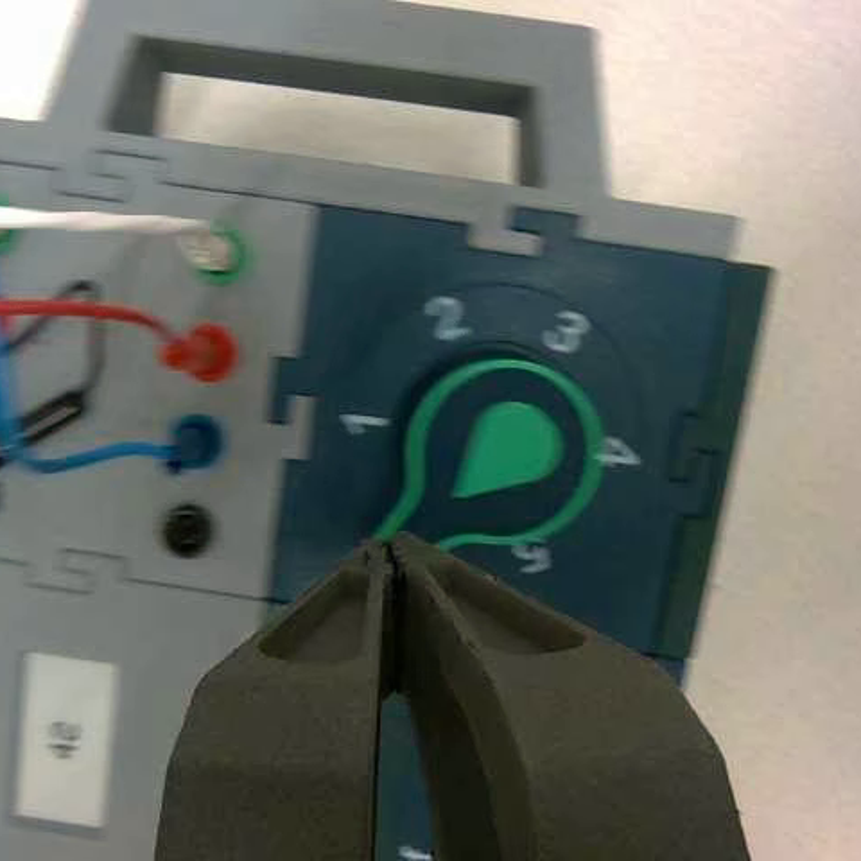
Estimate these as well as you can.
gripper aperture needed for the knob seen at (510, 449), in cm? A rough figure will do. About 4 cm, judging by the image.
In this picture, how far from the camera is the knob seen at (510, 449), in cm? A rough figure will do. It's roughly 17 cm from the lens.
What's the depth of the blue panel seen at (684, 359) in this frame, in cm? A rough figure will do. Depth: 19 cm.
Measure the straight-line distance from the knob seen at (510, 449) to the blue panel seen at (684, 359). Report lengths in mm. I get 53 mm.
